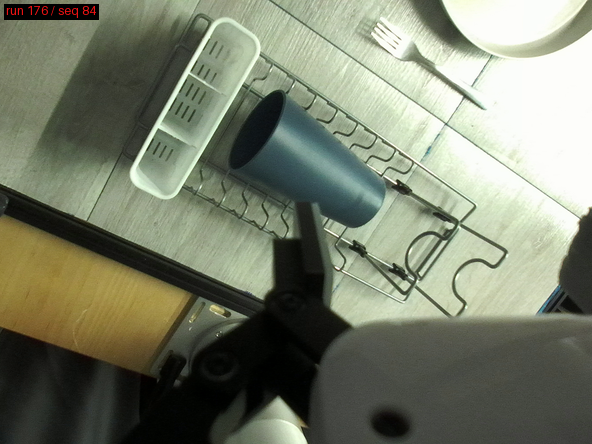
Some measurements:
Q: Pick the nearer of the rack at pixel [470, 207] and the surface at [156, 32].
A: The surface at [156, 32]
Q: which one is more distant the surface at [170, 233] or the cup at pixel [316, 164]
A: The surface at [170, 233]
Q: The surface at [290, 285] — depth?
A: 4.5 inches
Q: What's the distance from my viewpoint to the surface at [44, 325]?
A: 19.3 inches
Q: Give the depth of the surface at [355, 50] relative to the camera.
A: 18.8 inches
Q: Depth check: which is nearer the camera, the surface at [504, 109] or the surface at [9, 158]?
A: The surface at [9, 158]
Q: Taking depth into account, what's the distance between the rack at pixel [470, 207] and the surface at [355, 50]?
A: 9.9 inches
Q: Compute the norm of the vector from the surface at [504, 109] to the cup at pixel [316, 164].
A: 11.1 inches
